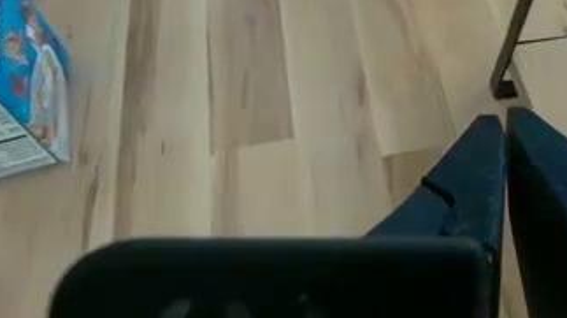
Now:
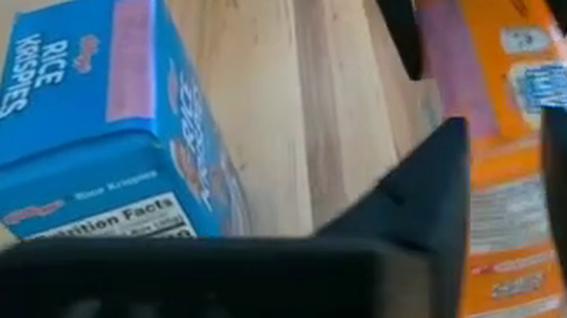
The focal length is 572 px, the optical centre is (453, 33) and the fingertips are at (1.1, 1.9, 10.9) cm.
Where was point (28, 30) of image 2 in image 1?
out of view
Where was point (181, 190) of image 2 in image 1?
out of view
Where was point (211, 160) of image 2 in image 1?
[8, 29]
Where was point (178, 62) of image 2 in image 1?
out of view
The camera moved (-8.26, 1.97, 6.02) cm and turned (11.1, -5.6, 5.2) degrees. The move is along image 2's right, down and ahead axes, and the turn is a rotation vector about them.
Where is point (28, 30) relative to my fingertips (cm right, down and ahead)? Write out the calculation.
Same point in image 1: out of view, so can't triangulate
Estimated depth ~ 17.0 cm
Right of the camera ~ -12.8 cm
Down from the camera ~ -0.1 cm
Offset = (right, down, depth) - fingertips = (-12.8, -0.1, 17.0) - (1.1, 1.9, 10.9) = (-13.9, -2.0, 6.1) cm
Between the fingers? no
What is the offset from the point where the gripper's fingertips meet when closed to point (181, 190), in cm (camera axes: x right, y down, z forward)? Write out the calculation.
Same point in image 1: out of view, so can't triangulate
Estimated depth ~ 15.5 cm
Right of the camera = (x - centre x) * depth / focal length = (181 - 453) * 15.5 / 572 = -7.4 cm
Down from the camera = (y - centre y) * depth / focal length = (190 - 33) * 15.5 / 572 = 4.3 cm
Offset = (right, down, depth) - fingertips = (-7.4, 4.3, 15.5) - (1.1, 1.9, 10.9) = (-8.5, 2.4, 4.6) cm
Between the fingers? no
